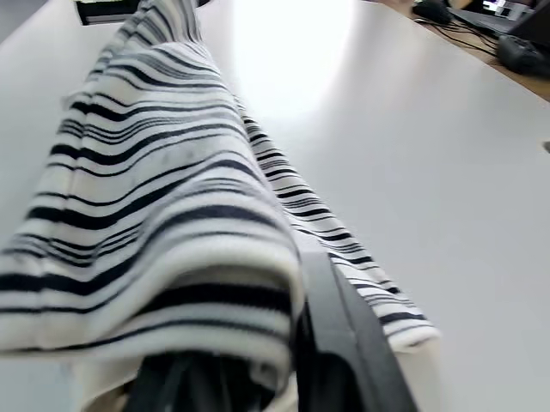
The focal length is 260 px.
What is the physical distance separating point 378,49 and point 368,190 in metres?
0.345

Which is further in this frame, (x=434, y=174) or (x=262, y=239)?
(x=434, y=174)

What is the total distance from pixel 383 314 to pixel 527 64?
57.0cm

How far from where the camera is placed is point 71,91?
0.208m

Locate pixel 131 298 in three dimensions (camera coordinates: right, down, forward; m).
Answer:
(-0.037, 0.020, 0.069)

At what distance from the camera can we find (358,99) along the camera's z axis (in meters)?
0.286

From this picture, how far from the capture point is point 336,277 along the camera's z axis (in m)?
0.073

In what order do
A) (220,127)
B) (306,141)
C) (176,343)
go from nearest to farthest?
(176,343) < (220,127) < (306,141)

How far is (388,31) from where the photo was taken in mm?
486

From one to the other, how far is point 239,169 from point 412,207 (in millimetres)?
143

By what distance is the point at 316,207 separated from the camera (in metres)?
0.165

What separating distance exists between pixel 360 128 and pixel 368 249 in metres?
0.142

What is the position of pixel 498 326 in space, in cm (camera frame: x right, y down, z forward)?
(11.7, 5.4, 13.5)

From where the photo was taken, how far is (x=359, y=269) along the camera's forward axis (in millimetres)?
143

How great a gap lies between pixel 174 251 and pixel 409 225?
15.6 centimetres

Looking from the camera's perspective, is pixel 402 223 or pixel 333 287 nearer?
pixel 333 287

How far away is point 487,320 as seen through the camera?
0.448ft

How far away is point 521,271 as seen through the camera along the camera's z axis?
15.9 cm

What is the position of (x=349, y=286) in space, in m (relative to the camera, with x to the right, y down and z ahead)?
(0.020, 0.017, 0.071)

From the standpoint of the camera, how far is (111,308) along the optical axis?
74 mm

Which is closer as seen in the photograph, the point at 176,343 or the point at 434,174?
the point at 176,343

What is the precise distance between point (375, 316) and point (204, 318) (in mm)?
41

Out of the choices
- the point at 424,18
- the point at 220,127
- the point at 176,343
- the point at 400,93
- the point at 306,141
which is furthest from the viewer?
the point at 424,18
